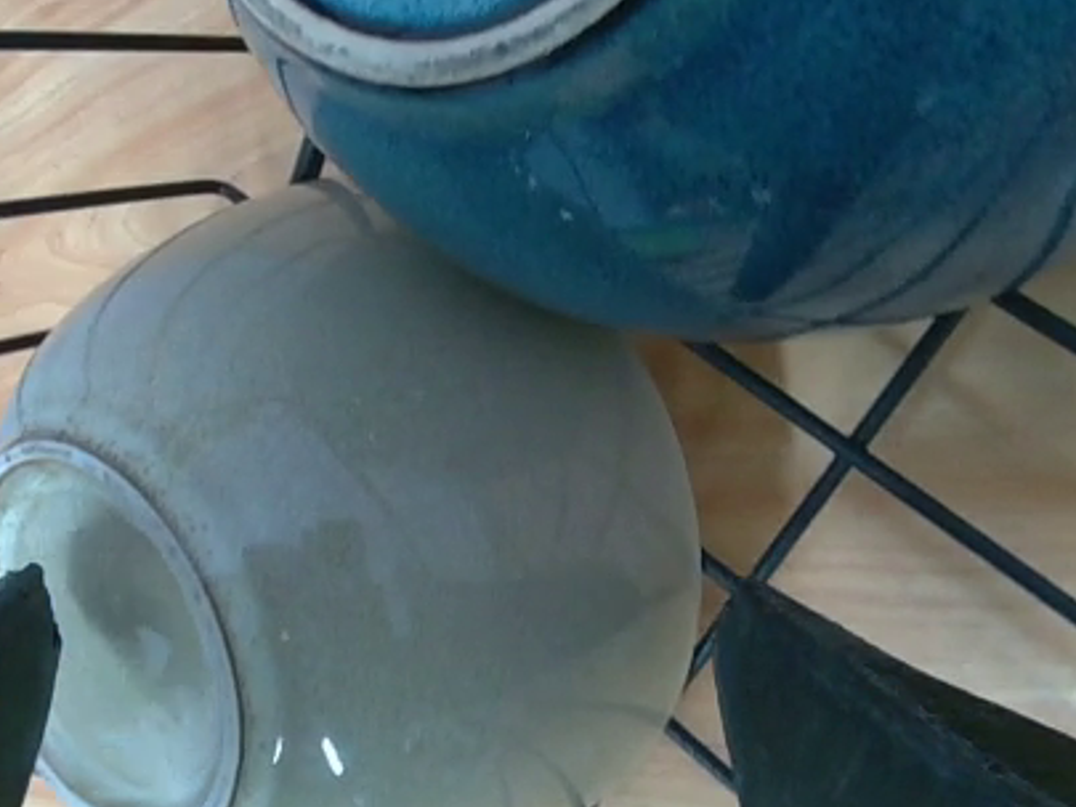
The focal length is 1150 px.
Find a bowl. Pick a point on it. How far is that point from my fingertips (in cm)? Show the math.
Where the fingertips would meet: at (384, 596), depth ~ 14.9 cm
Bowl: at (330, 484), depth ~ 13.3 cm
Ahead = object depth - fingertip depth = 13.3 - 14.9 = -1.6 cm
Right of the fingertips ~ -0.6 cm
Down from the fingertips ~ -1.5 cm
Total distance = sqrt(ahead**2 + right**2 + down**2) = sqrt((-1.6)**2 + (-0.6)**2 + (-1.5)**2) = 2.3 cm
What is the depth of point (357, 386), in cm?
13.7
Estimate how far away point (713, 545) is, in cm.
18.7
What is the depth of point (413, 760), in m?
0.140
